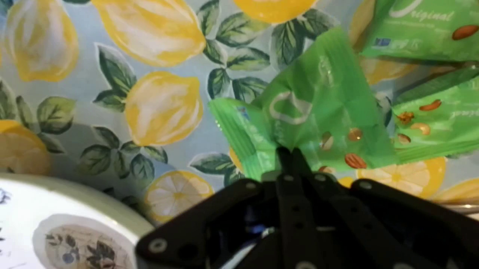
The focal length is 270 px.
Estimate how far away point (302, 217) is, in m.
0.09
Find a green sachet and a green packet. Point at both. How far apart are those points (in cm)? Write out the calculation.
Green sachet: pixel (436, 108), depth ≈ 19.8 cm
Green packet: pixel (421, 29), depth ≈ 18.5 cm
Gap across the image ≈ 5.6 cm
Depth gap = 19.8 − 18.5 = 1.3 cm
Distance = √(gap across the image² + depth gap²) = √(5.6² + 1.3²) = 5.7 cm
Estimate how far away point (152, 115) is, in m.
0.26
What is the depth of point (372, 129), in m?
0.16
